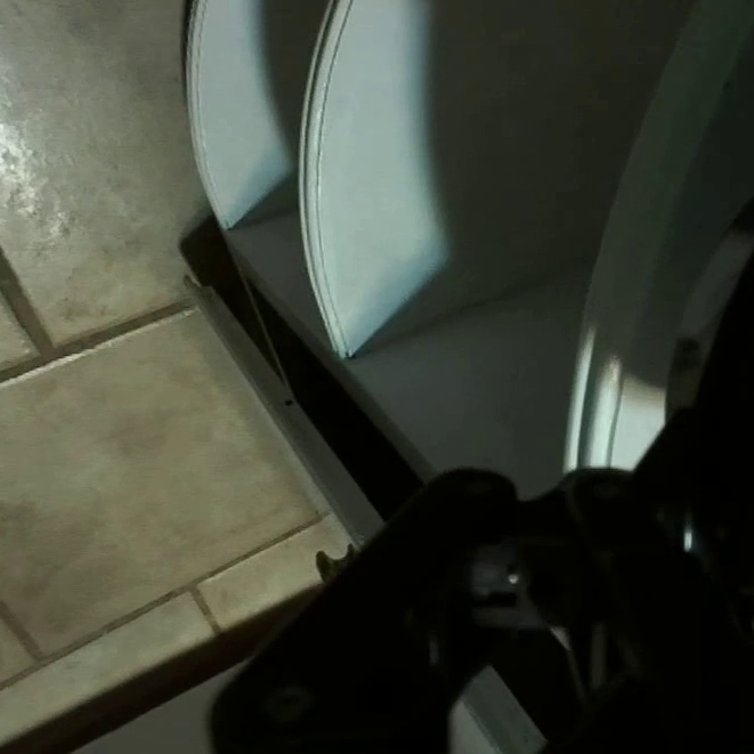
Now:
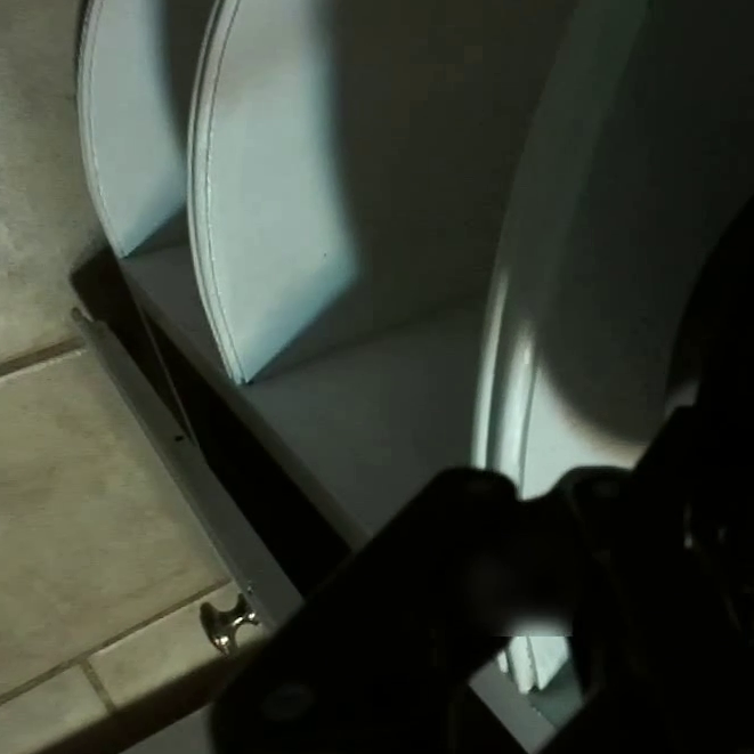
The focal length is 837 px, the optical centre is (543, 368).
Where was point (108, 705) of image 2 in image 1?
[215, 627]
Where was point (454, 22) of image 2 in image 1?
[540, 22]
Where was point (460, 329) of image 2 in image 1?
[541, 306]
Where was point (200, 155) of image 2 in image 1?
[311, 155]
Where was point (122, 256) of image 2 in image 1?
[227, 227]
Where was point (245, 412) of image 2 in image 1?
[350, 384]
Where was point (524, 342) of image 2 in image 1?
[618, 362]
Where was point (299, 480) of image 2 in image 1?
[401, 446]
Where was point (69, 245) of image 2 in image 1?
[177, 216]
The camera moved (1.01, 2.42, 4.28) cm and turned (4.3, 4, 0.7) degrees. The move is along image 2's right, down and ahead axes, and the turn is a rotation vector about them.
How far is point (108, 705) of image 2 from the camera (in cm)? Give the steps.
Match in image 1: (215, 627)
Lens distortion: small
Corrected for the turn = (215, 627) rotated by (-4.3, -4, -0.7) degrees = (139, 712)
Disparity in x = 139 - 108 = 31 px
Pixels from centre = 139 - 543 = -404 px
Depth = (focal length × move right - pixels from centre × move ahead) / disparity = (837 × 1.01 - (-404) × 4.28) / 31 = (845.37 - (-1729.12)) / 31 = 2574.49 / 31 = 83.0 cm
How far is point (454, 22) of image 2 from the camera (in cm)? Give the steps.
Match in image 1: (540, 22)
Lens distortion: small
Corrected for the turn = (540, 22) rotated by (-4.3, -4, -0.7) degrees = (479, 93)
Disparity in y = 93 - 22 = 71 px
Pixels from centre = 93 - 368 = -275 px
Depth = (focal length × move down - pixels from centre × move ahead) / disparity = (837 × 2.42 - (-275) × 4.28) / 71 = (2025.54 - (-1177)) / 71 = 3202.54 / 71 = 45.1 cm
